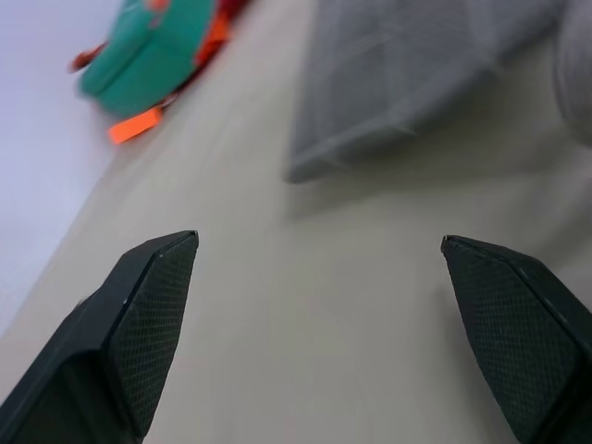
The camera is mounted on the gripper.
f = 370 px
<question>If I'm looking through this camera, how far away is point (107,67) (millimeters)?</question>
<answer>approx. 450 millimeters</answer>
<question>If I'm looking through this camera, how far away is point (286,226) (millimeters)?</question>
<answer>approx. 173 millimeters</answer>
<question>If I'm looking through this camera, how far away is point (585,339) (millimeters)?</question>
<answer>approx. 56 millimeters</answer>
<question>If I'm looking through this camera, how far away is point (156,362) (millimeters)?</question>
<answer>approx. 71 millimeters</answer>
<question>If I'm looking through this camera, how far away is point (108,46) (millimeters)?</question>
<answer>approx. 443 millimeters</answer>
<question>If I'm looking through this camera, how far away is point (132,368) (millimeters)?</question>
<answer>approx. 62 millimeters</answer>
